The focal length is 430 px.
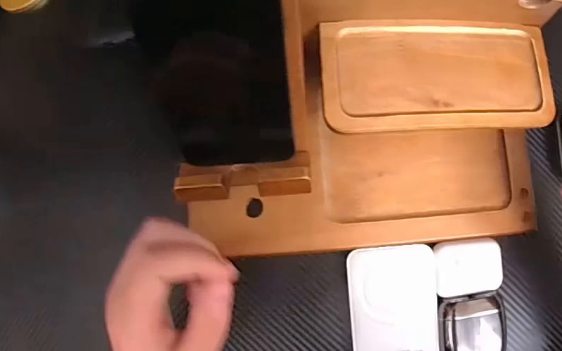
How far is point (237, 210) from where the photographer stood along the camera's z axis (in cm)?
32.4

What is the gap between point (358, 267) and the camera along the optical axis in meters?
0.305

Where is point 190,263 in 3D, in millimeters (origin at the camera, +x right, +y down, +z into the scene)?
(-46, 43, 212)

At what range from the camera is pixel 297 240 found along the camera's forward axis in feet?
1.039

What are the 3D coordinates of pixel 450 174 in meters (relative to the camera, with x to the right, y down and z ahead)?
(0.128, -0.001, 0.311)

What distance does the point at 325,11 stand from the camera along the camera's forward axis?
0.268 meters

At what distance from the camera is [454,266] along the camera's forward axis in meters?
0.296

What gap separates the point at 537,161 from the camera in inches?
12.70

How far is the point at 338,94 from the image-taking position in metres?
0.271

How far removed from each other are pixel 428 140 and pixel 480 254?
9.7cm

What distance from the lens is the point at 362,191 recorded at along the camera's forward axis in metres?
0.316

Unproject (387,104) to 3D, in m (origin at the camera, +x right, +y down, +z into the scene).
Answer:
(0.067, -0.046, 0.269)

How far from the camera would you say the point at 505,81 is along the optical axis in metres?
0.262
